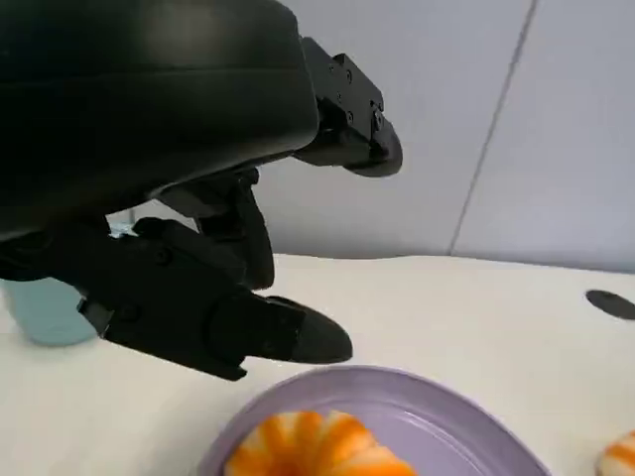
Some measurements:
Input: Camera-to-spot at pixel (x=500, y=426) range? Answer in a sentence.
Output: The camera is separated from the spot at pixel (x=500, y=426) by 228 millimetres.
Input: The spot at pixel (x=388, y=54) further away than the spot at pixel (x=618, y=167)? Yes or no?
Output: No
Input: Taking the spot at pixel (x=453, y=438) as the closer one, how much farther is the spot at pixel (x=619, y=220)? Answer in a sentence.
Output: In this image, the spot at pixel (x=619, y=220) is behind the spot at pixel (x=453, y=438) by roughly 251 millimetres.
